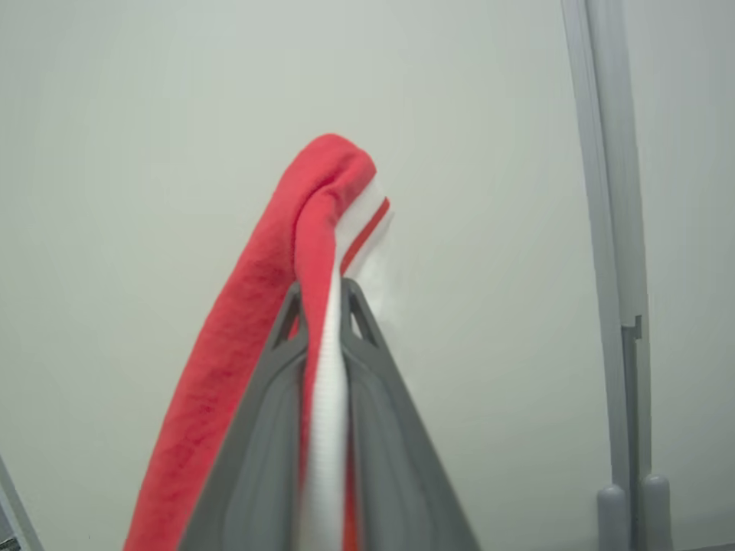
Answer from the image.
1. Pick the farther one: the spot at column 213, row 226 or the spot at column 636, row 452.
the spot at column 636, row 452
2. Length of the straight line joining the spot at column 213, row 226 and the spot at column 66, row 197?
approx. 22.0cm
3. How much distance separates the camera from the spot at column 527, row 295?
approx. 53.2cm
